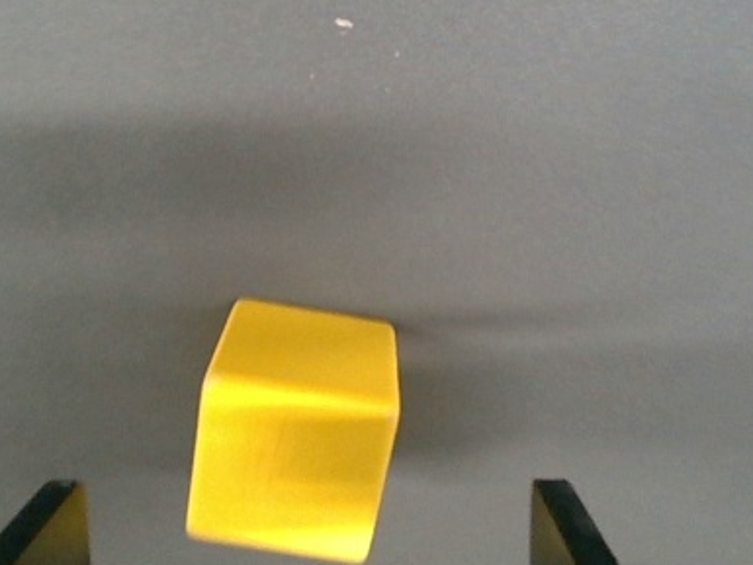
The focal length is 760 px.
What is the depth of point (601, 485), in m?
0.250
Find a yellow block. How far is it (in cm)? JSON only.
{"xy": [302, 384], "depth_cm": 18.8}
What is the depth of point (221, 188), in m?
0.221
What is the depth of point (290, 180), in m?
0.221
